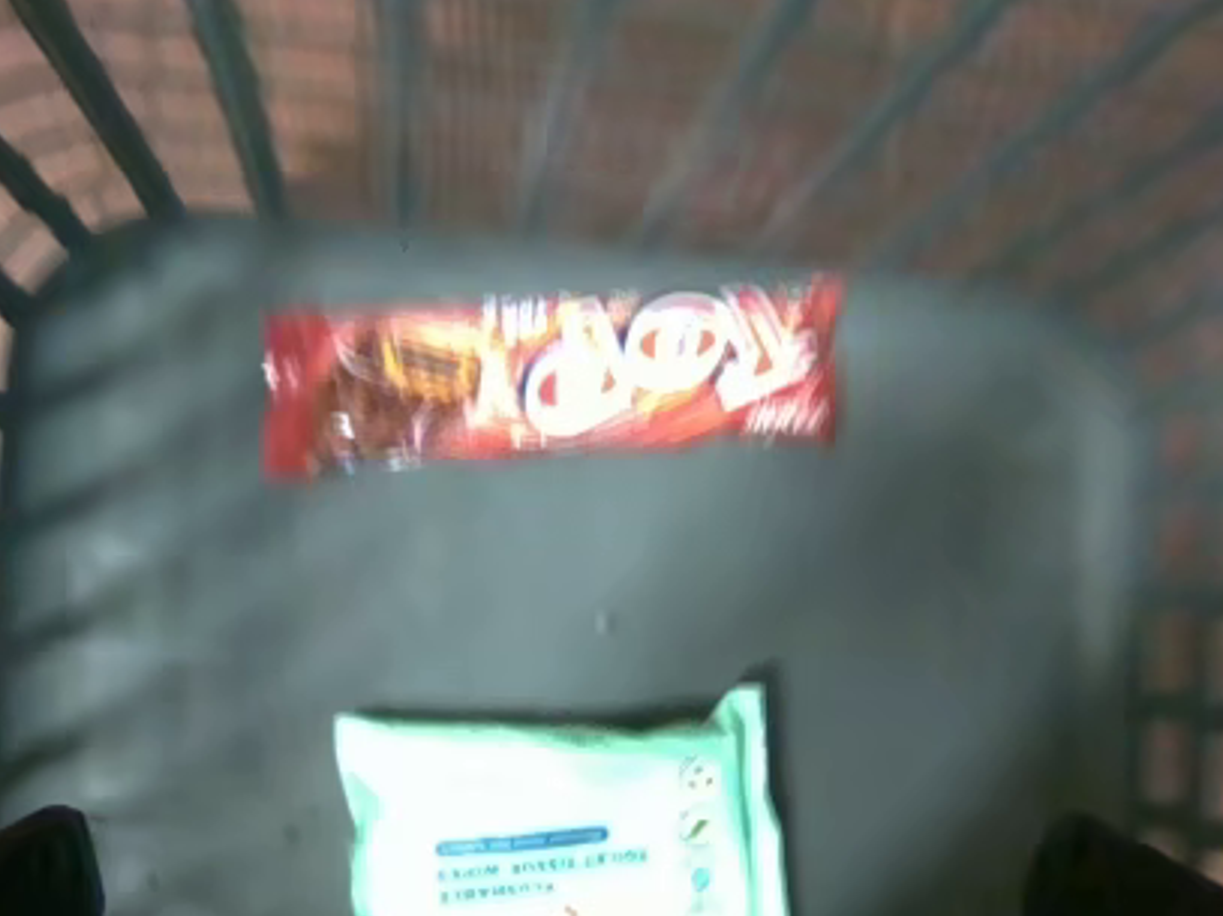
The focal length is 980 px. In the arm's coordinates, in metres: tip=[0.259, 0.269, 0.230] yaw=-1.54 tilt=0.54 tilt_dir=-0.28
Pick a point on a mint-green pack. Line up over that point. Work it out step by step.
Mint-green pack: pixel (563, 851)
Spot straight below the gripper: (426, 664)
Error right in the picture ≈ 0.038 m
Error up in the picture ≈ -0.051 m
Picture right, in the arm's axes = (cos(yaw), sin(yaw)) = (cos(-1.54), sin(-1.54)) = (0.031, -1.000)
Picture up, in the arm's axes = (-sin(yaw), cos(yaw)) = (1.000, 0.031)
Move = error right * picture right + error up * picture up = 0.038 * (0.031, -1.000) + (-0.051) * (1.000, 0.031) = (-0.050, -0.040) m
Goal = tip + move = (0.259, 0.269) + (-0.050, -0.040) = (0.209, 0.229) m
Length of the move = sqrt((-0.050)^2 + (-0.040)^2) = 0.064 m
Lined up already (within 0.02 m)? 0.064 >= 0.02, so no
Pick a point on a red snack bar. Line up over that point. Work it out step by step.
Red snack bar: pixel (548, 385)
Spot straight below the gripper: (426, 664)
Error right in the picture ≈ 0.034 m
Error up in the picture ≈ 0.085 m
Picture right, in the arm's axes = (cos(yaw), sin(yaw)) = (cos(-1.54), sin(-1.54)) = (0.031, -1.000)
Picture up, in the arm's axes = (-sin(yaw), cos(yaw)) = (1.000, 0.031)
Move = error right * picture right + error up * picture up = 0.034 * (0.031, -1.000) + 0.085 * (1.000, 0.031) = (0.086, -0.031) m
Goal = tip + move = (0.259, 0.269) + (0.086, -0.031) = (0.345, 0.238) m
Length of the move = sqrt(0.086^2 + (-0.031)^2) = 0.091 m
Lined up already (within 0.02 m)? 0.091 >= 0.02, so no
